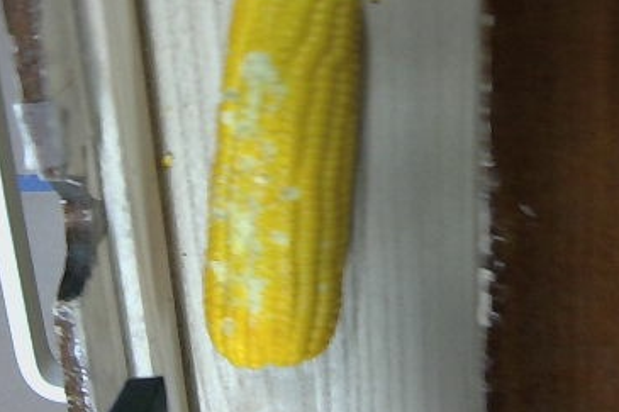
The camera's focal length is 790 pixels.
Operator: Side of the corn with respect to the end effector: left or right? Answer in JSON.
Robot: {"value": "left"}
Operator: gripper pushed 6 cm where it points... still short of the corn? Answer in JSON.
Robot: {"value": true}
